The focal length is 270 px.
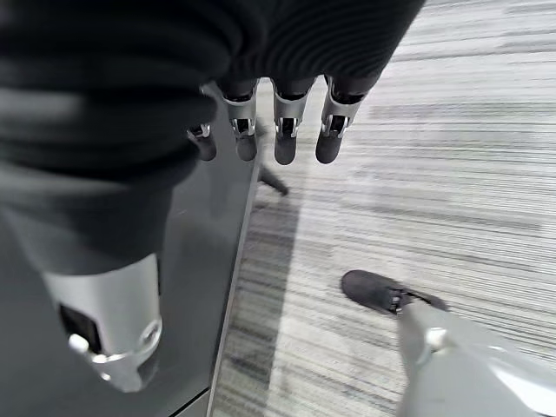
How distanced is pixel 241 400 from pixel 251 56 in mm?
702

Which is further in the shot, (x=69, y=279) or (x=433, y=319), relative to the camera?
(x=433, y=319)

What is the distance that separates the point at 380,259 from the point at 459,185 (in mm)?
195

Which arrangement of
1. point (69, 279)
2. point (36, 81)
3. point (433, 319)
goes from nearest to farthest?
point (36, 81), point (69, 279), point (433, 319)

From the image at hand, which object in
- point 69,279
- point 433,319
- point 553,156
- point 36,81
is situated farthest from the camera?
point 553,156

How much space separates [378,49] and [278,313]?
23.19 inches

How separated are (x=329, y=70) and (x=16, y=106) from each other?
0.07m

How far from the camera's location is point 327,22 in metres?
0.06

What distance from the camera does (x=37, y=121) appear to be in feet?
0.16

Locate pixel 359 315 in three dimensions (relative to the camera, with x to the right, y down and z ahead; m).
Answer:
(0.187, 0.188, 0.544)

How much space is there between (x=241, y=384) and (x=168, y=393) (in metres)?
0.35

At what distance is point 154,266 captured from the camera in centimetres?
8.0

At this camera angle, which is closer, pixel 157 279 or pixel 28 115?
pixel 28 115

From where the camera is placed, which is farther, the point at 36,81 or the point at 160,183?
the point at 160,183

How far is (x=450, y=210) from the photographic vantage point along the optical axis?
0.51 metres

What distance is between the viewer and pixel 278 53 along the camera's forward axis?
72mm

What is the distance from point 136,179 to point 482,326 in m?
0.60

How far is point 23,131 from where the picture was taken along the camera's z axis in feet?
0.16

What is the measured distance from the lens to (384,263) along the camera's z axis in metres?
0.54

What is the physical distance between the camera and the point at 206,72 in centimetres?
6.4

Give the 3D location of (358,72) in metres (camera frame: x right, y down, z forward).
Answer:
(0.028, -0.045, 0.083)

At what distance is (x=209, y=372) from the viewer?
1.265ft

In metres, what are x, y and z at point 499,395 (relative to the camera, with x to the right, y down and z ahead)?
(0.167, 0.124, 0.192)
